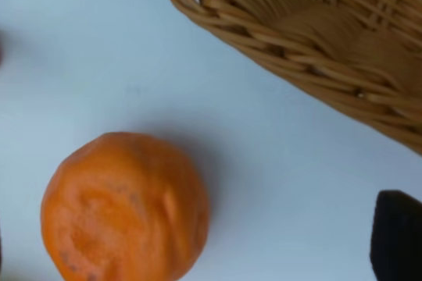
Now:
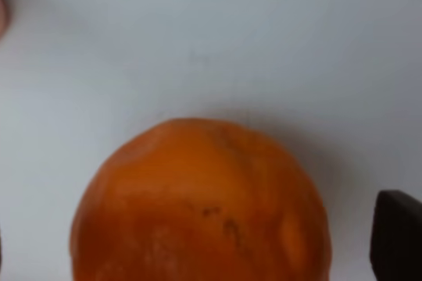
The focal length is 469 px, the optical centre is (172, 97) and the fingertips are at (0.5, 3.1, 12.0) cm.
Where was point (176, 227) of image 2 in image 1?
[101, 199]
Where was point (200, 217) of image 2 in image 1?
[116, 193]
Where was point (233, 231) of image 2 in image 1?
[134, 200]
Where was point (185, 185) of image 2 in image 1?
[108, 174]
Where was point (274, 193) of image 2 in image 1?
[160, 177]
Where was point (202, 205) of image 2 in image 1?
[116, 186]
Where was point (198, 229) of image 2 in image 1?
[114, 200]
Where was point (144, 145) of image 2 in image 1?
[86, 150]
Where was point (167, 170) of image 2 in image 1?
[97, 165]
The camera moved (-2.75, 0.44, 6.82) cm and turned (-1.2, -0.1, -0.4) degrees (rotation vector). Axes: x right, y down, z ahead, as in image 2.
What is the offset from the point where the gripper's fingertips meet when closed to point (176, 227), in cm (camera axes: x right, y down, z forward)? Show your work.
In image 1: (101, 199)
Lens distortion: small
Without the rotation = (101, 199) rotated by (1.2, 0.1, 0.4) degrees = (101, 188)
Shift in x = 101 − 176 = -75 px
Pixels from centre = 101 − 172 = -71 px
Depth = (focal length × move right − pixels from centre × move ahead) ÷ shift = (469 × (-2.75) − (-71) × 6.82) ÷ (-75) = (-1289.75 − (-484.22)) ÷ (-75) = -805.53 ÷ (-75) = 10.7 cm
Right of the camera = (x − centre x) × depth ÷ focal length = (176 − 172) × 10.7 ÷ 469 = 0.1 cm
Down from the camera = (y − centre y) × depth ÷ focal length = (227 − 97) × 10.7 ÷ 469 = 3.0 cm
Offset = (right, down, depth) − fingertips = (0.1, 3.0, 10.7) − (0.5, 3.1, 12.0) = (-0.4, -0.1, -1.3) cm
Between the fingers? yes
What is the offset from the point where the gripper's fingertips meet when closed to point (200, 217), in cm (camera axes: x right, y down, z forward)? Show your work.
In image 1: (116, 193)
Lens distortion: small
Without the rotation = (116, 193) rotated by (1.2, 0.1, 0.4) degrees = (116, 182)
Shift in x = 116 − 200 = -84 px
Pixels from centre = 116 − 172 = -56 px
Depth = (focal length × move right − pixels from centre × move ahead) ÷ shift = (469 × (-2.75) − (-56) × 6.82) ÷ (-84) = (-1289.75 − (-381.92)) ÷ (-84) = -907.83 ÷ (-84) = 10.8 cm
Right of the camera = (x − centre x) × depth ÷ focal length = (200 − 172) × 10.8 ÷ 469 = 0.6 cm
Down from the camera = (y − centre y) × depth ÷ focal length = (217 − 97) × 10.8 ÷ 469 = 2.8 cm
Offset = (right, down, depth) − fingertips = (0.6, 2.8, 10.8) − (0.5, 3.1, 12.0) = (0.1, -0.3, -1.2) cm
Between the fingers? yes
